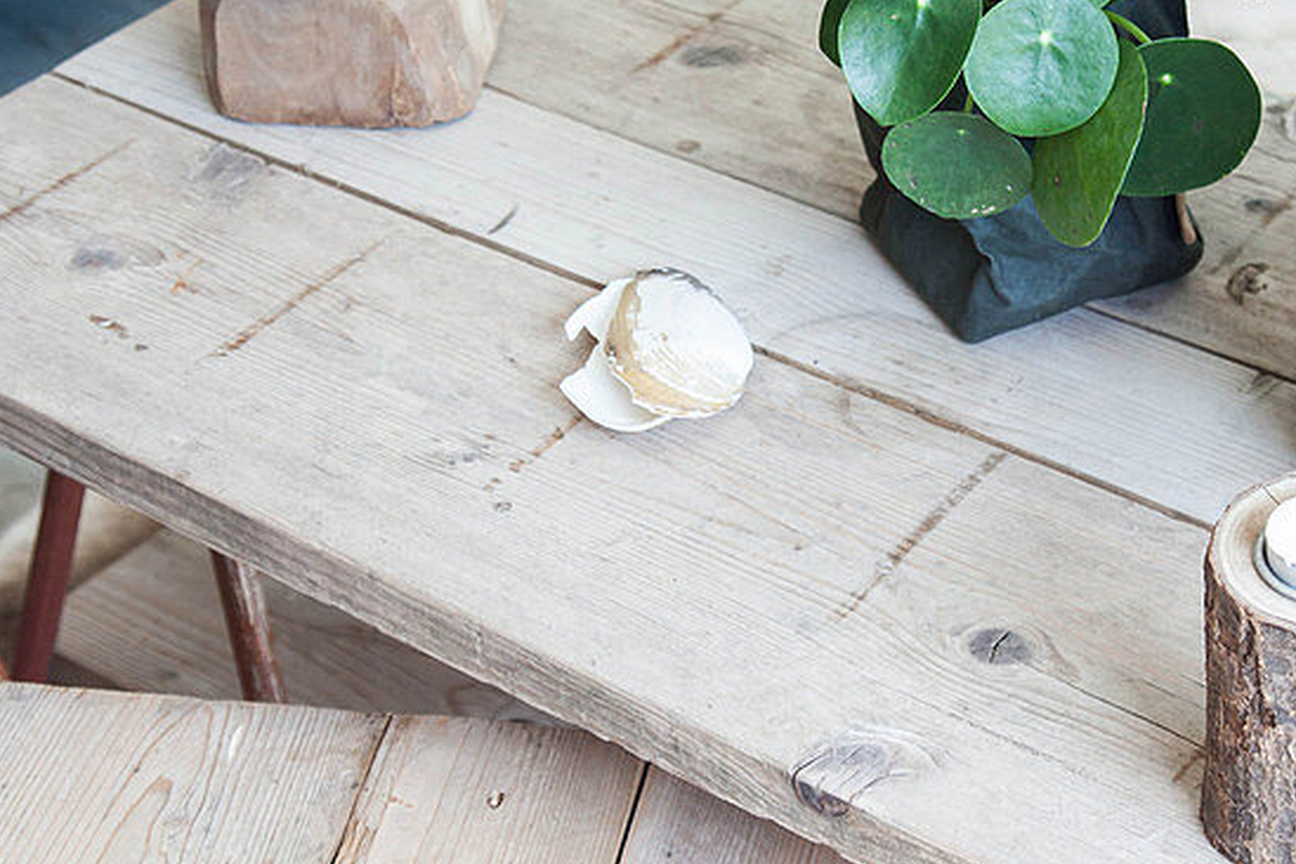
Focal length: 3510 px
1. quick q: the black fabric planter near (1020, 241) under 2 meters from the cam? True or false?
true
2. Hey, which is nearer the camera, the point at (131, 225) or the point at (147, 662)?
point at (131, 225)
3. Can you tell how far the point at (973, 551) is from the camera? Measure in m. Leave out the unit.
1.15
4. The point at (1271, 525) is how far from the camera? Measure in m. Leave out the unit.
1.01
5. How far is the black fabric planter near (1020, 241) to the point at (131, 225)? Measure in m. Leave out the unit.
0.34
